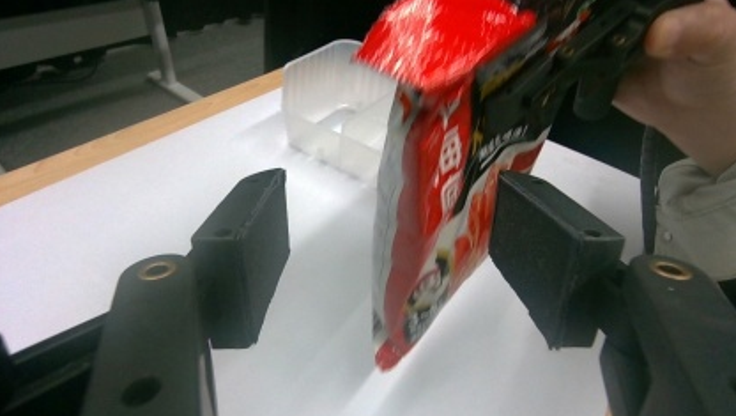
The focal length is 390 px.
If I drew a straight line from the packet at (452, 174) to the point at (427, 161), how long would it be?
2.3 centimeters.
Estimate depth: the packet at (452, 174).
18.6 centimeters.
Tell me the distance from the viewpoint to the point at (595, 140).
55.1 centimeters.
